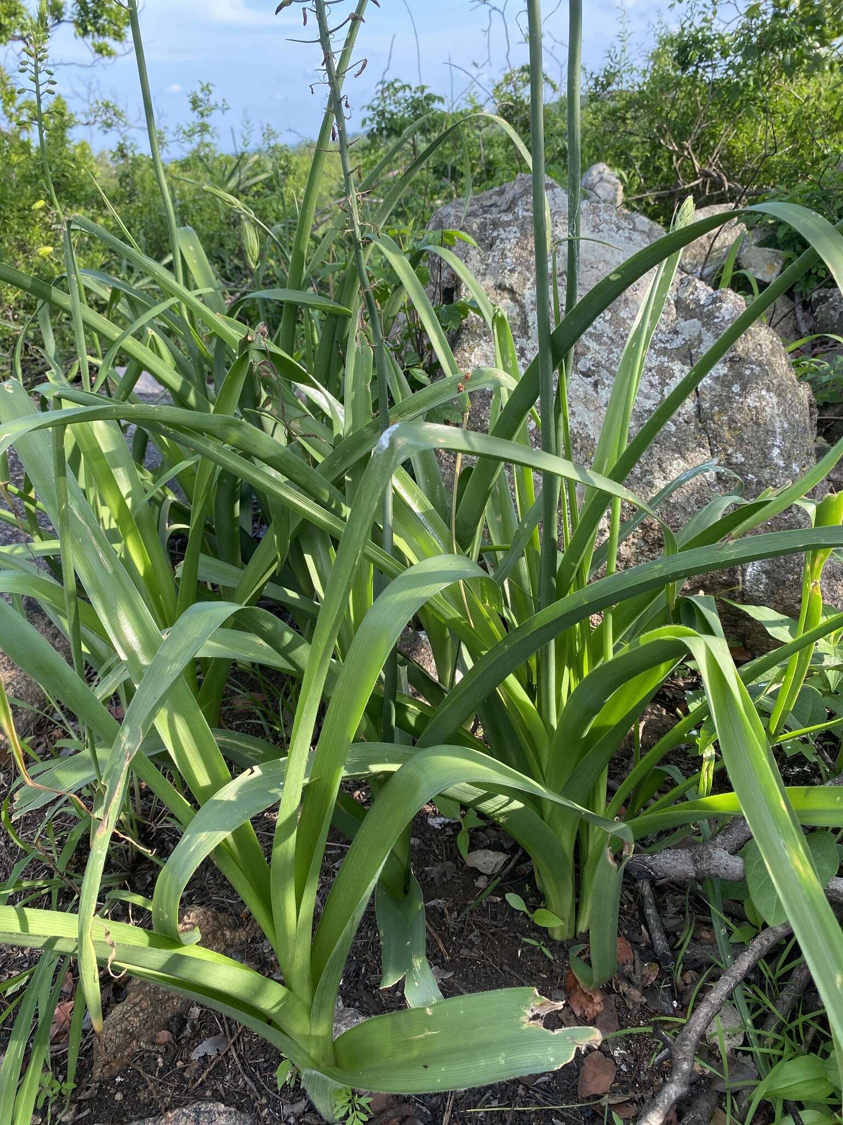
between the fallen twig @ (x=656, y=926) and the green strap-shaped leaf @ (x=119, y=774) which is further from camera
The fallen twig.
